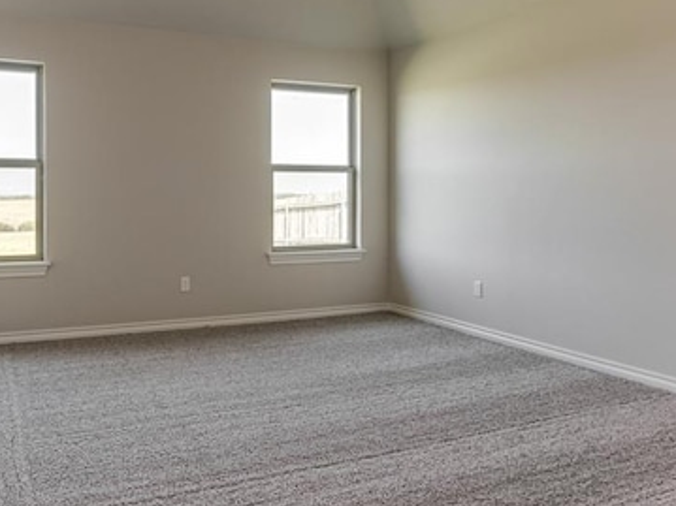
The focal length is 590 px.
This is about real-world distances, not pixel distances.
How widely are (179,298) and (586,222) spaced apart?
312cm

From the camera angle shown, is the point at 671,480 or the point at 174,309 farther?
the point at 174,309

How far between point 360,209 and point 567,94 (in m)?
2.17

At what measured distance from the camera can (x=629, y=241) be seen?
12.9ft

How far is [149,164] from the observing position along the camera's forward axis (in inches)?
184

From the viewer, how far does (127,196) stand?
4.61m

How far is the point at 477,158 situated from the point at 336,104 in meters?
1.52

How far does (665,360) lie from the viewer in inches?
150

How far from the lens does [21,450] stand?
8.42 ft

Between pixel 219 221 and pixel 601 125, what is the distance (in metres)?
2.96

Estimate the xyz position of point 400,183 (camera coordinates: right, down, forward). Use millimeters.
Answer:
(566, -682, 5730)

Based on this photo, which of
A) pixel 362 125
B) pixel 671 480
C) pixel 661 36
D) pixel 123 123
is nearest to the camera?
pixel 671 480

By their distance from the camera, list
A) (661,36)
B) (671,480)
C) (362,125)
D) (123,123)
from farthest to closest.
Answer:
1. (362,125)
2. (123,123)
3. (661,36)
4. (671,480)

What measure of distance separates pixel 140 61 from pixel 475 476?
3832mm

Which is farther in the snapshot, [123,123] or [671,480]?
[123,123]

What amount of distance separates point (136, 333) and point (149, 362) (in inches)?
31.9

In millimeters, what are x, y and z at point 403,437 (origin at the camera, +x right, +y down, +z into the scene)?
(288, 851, 2930)

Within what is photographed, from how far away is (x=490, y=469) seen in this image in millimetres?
2634

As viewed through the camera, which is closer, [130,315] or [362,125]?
[130,315]

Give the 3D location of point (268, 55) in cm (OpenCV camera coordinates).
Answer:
(-63, -177, 511)

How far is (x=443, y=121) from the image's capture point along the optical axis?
5.22 metres

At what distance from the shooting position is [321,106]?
18.3ft

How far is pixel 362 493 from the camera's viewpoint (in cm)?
237
